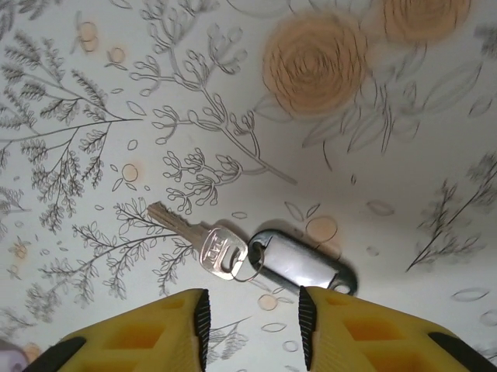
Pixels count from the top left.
1. In the camera image, which one lacks the other on its left side: the black tag @ (304, 265) or the silver key @ (203, 241)?
the silver key
2. If the image were flipped only top to bottom, which side of the silver key @ (203, 241) would the black tag @ (304, 265) be on, right or left?
right
